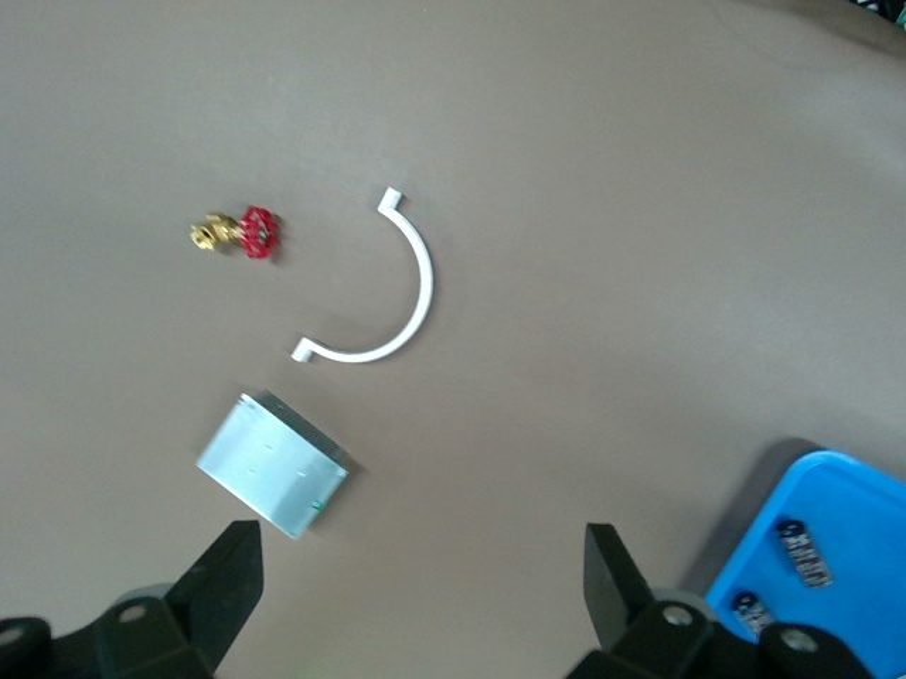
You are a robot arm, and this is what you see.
### sideways and vertical correction to aim the gripper at the white curved clip (centimetres)? Positive means right and down.
-14.3, -2.6

### how much further does the gripper need to advance to be level with the white curved clip
Measure in centimetres.
39.5

